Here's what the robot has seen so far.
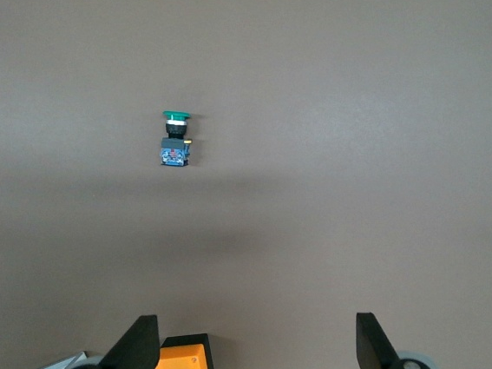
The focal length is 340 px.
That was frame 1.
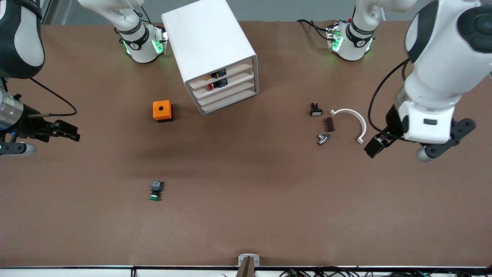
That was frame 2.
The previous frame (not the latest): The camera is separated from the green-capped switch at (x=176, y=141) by 482 mm.
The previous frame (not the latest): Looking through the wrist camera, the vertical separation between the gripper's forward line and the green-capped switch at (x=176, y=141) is 103 mm up.
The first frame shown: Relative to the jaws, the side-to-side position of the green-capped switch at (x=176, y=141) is 134 mm to the left.
